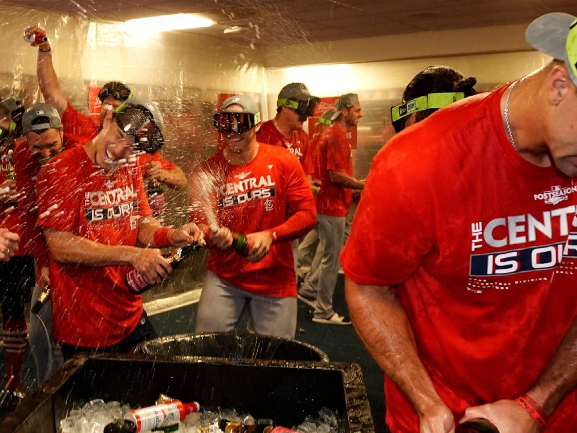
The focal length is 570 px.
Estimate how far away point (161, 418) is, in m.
1.774
